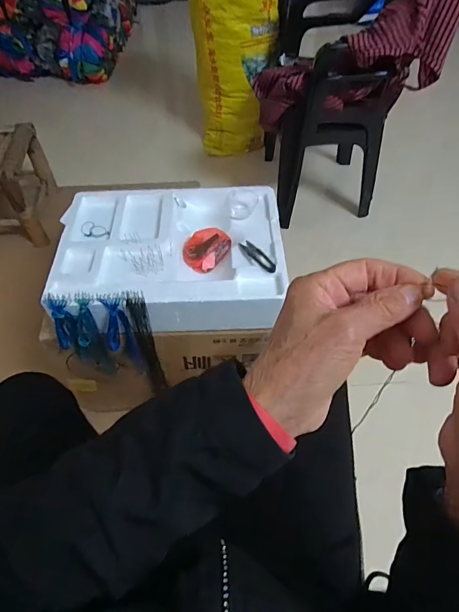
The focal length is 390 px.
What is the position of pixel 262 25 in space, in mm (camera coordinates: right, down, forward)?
(110, -931, 1290)

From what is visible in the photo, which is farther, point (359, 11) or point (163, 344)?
point (359, 11)

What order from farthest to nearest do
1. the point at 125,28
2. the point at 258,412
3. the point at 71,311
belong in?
the point at 125,28, the point at 71,311, the point at 258,412

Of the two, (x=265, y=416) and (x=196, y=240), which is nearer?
(x=265, y=416)

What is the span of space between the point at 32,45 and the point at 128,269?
81.50 inches

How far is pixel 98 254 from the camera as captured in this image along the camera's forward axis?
26.84 inches

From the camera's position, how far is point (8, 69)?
208.0 cm

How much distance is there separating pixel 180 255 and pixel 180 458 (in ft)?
1.716

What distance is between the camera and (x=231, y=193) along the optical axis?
2.513ft

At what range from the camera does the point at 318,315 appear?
220 mm

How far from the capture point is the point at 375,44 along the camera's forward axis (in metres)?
0.896

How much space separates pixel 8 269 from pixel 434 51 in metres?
1.367

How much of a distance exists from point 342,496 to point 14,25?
8.393 feet

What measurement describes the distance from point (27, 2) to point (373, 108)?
1.897 m

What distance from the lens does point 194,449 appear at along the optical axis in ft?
0.709

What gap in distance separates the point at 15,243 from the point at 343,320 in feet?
4.580

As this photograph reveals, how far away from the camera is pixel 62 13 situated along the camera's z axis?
1927 mm

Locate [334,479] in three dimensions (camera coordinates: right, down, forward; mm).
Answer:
(123, 204, 457)

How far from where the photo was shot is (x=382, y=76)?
983mm

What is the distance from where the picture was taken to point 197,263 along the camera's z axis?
2.243 ft

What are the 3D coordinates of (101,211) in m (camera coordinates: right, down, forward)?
(-0.249, -0.184, 0.757)

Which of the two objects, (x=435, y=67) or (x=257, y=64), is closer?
(x=435, y=67)

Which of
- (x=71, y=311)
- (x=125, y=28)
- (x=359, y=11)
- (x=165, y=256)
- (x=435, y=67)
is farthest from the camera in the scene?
(x=125, y=28)
